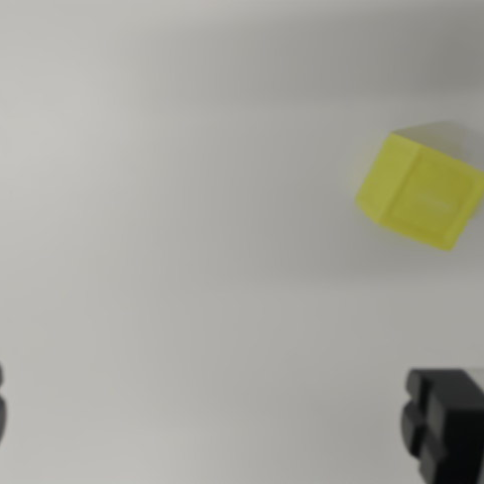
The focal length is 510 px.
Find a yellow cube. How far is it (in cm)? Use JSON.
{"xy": [418, 192], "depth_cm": 31.8}
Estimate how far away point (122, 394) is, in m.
0.426
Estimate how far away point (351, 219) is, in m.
0.378
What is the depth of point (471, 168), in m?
0.314
